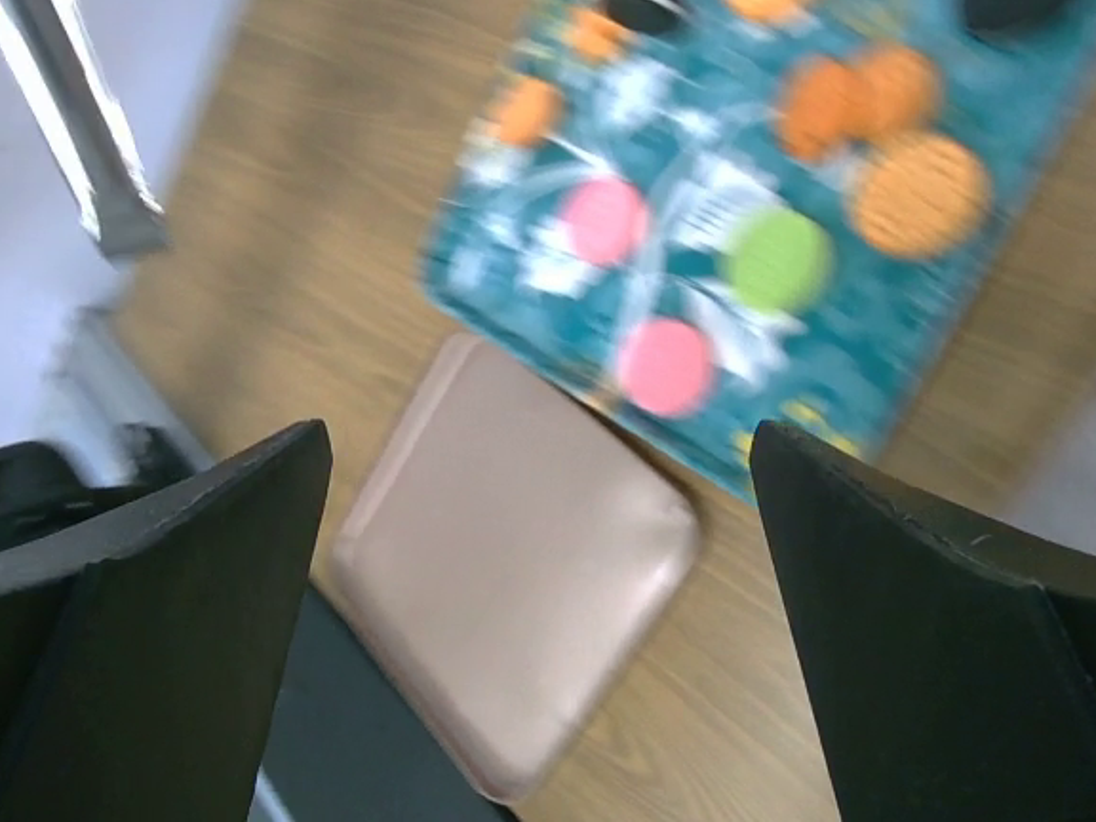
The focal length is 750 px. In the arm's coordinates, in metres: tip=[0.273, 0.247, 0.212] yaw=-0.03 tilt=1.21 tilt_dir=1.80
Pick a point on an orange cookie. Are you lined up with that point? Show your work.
Orange cookie: at (921, 198)
Spot straight below the gripper: (795, 502)
Error right in the picture ≈ 0.062 m
Error up in the picture ≈ 0.109 m
Picture right, in the arm's axes = (cos(yaw), sin(yaw)) = (cos(-0.03), sin(-0.03)) = (1.000, -0.030)
Picture up, in the arm's axes = (-sin(yaw), cos(yaw)) = (0.030, 1.000)
Move = error right × picture right + error up × picture up = 0.062 × (1.000, -0.030) + 0.109 × (0.030, 1.000) = (0.065, 0.107) m
Goal = tip + move = (0.273, 0.247) + (0.065, 0.107) = (0.338, 0.354) m
Distance to move = √(0.065² + 0.107²) = 0.125 m
Lined up (within 0.02 m)? 0.125 ≥ 0.02, so no
